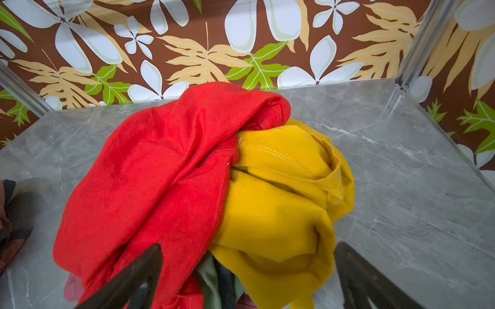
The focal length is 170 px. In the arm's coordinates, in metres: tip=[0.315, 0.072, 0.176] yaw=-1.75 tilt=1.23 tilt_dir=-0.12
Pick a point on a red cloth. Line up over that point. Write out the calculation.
Red cloth: at (148, 196)
Going straight down, the gripper lands at: (257, 276)
Error right in the image ≈ -0.089 m
Error up in the image ≈ 0.051 m
Image right, in the arm's axes = (cos(yaw), sin(yaw)) = (cos(-1.75), sin(-1.75)) = (-0.178, -0.984)
Image up, in the arm's axes = (-sin(yaw), cos(yaw)) = (0.984, -0.178)
Move = error right × image right + error up × image up = -0.089 × (-0.178, -0.984) + 0.051 × (0.984, -0.178) = (0.066, 0.078) m
New position = tip + move = (0.315, 0.072) + (0.066, 0.078) = (0.381, 0.150) m
Length of the move = √(0.066² + 0.078²) = 0.102 m
Lined up before moving (within 0.02 m)? 0.102 ≥ 0.02, so no
